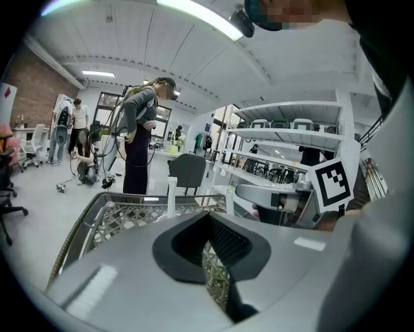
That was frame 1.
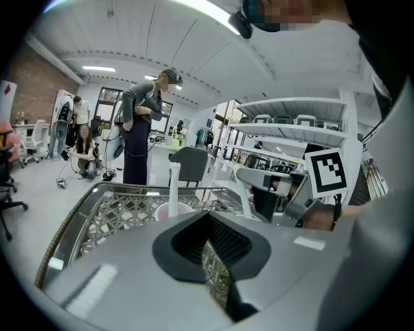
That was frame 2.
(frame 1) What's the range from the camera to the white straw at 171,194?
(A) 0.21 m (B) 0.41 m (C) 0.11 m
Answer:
(A)
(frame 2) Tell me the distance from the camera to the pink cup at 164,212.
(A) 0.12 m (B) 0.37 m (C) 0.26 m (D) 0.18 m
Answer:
(D)
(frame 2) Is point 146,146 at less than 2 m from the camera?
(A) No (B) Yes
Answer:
(B)
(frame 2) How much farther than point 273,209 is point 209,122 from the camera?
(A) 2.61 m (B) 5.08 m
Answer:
(B)
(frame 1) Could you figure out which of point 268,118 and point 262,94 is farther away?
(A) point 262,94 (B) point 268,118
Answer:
(A)
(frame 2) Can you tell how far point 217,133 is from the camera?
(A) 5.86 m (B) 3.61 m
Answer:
(A)
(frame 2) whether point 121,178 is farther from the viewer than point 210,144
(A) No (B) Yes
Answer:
(A)
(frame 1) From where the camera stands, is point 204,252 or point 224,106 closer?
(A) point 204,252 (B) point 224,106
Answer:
(A)
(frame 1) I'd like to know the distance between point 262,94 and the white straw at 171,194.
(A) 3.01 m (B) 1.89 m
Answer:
(A)
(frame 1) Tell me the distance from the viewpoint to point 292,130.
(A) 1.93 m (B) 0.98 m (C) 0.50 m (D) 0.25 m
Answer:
(B)
